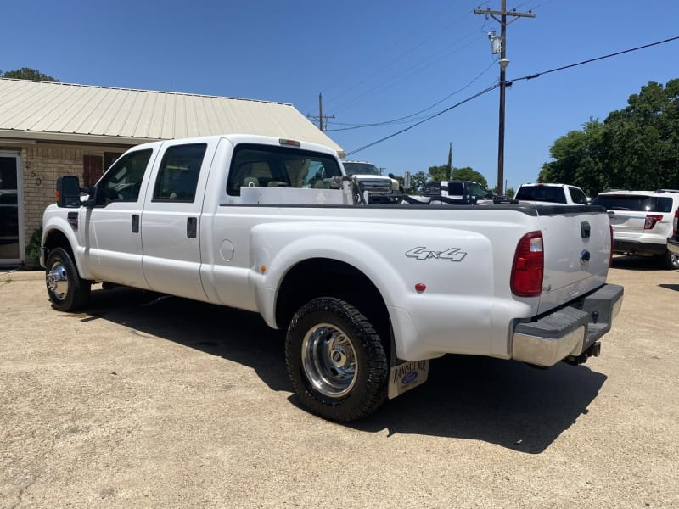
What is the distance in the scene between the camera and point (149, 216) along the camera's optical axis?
16.2 feet

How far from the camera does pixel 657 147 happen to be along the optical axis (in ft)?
105

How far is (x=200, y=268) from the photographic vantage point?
4426 mm

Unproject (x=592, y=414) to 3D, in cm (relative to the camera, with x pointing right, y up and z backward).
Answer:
(182, -115, -372)

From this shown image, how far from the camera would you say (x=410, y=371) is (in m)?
3.33

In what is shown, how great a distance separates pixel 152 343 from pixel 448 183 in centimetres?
343

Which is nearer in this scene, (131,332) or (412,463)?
(412,463)

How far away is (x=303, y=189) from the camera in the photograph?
5074mm

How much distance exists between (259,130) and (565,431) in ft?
34.7

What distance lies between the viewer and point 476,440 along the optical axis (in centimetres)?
329

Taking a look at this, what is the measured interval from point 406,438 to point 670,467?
150cm

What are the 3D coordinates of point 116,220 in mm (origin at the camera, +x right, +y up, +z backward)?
(-2292, 354, -5344)

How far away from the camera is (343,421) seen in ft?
11.2

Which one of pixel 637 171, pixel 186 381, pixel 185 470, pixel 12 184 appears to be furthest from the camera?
pixel 637 171

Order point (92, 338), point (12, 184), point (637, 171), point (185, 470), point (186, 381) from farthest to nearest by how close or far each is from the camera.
1. point (637, 171)
2. point (12, 184)
3. point (92, 338)
4. point (186, 381)
5. point (185, 470)

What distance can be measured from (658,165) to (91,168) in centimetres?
3358

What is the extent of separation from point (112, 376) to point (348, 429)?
2.11 metres

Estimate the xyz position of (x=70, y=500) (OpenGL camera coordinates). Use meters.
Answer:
(-1.34, -1.22, -2.57)

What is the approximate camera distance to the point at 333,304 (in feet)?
11.1

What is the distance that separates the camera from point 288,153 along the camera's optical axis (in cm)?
516

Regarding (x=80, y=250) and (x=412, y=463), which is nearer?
(x=412, y=463)

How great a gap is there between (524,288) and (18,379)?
3900 millimetres
